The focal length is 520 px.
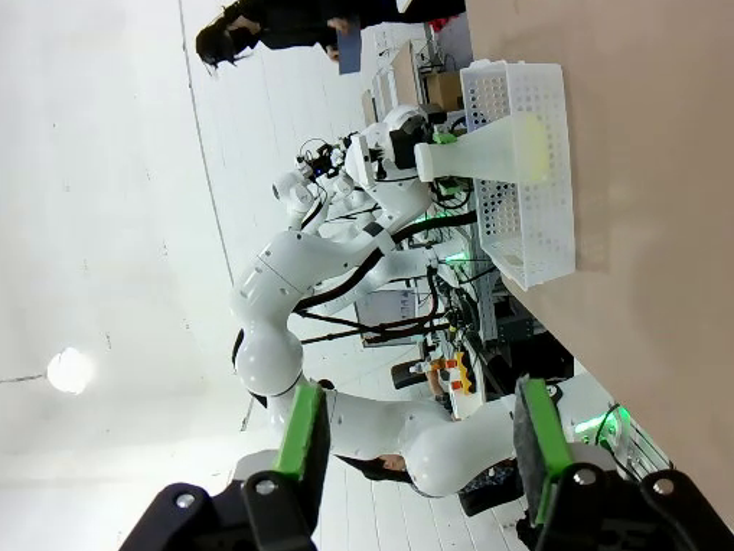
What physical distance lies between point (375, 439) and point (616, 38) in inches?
29.23

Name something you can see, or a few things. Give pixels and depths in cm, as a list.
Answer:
- basket [545,225]: 61.5 cm

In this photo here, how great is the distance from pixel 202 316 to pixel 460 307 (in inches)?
112.09

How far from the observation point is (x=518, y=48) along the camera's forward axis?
669 mm

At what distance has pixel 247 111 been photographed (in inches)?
152.50

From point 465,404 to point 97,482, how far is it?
130.77 inches

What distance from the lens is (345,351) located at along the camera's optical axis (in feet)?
14.675

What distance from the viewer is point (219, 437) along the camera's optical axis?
4.207 metres

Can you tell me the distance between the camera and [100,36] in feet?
11.364

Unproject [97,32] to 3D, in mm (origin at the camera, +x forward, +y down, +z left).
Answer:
(3443, -1904, 2175)

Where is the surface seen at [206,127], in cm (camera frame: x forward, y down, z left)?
(386.8, -115.5, 127.3)

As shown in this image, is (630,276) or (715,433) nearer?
(715,433)

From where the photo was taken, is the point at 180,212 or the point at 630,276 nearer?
the point at 630,276

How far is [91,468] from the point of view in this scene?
3.852 meters

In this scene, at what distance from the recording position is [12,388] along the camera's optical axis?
430.4cm

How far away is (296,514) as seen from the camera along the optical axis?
0.310 feet

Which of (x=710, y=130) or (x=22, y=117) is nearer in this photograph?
(x=710, y=130)

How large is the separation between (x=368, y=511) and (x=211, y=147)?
2966 millimetres
